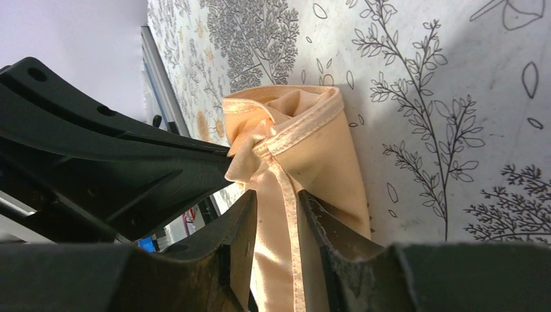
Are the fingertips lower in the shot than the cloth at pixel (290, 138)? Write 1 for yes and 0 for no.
1

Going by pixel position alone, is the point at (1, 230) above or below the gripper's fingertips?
below

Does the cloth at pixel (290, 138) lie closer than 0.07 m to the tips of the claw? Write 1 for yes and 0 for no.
1

